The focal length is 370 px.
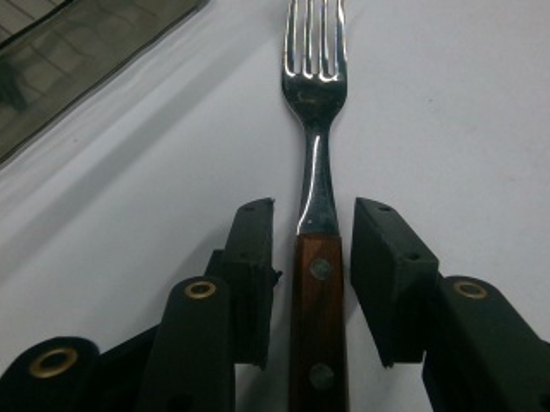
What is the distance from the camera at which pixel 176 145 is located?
128mm

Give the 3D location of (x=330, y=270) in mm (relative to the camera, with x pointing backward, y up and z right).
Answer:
(-91, -16, 14)

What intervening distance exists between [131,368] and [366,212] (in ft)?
0.196

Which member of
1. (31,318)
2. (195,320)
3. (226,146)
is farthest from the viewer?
(226,146)

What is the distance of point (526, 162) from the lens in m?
0.130

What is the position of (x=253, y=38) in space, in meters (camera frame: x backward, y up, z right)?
(-0.147, 0.066, -0.008)

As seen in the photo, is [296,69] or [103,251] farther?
[296,69]

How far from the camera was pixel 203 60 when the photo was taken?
142 mm

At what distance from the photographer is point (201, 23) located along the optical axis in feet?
0.489

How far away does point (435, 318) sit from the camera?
6.6cm

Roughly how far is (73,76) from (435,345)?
12.9 centimetres

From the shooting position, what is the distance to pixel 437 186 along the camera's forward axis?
12.5cm

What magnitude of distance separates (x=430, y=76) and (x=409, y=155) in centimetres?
3.8

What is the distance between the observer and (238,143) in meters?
0.129

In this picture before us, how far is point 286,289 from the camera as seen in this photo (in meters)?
0.095

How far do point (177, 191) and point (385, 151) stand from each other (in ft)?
0.236

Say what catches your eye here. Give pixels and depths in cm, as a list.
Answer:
- fork [317, 258]: 9.2 cm

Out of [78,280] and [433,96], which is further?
[433,96]
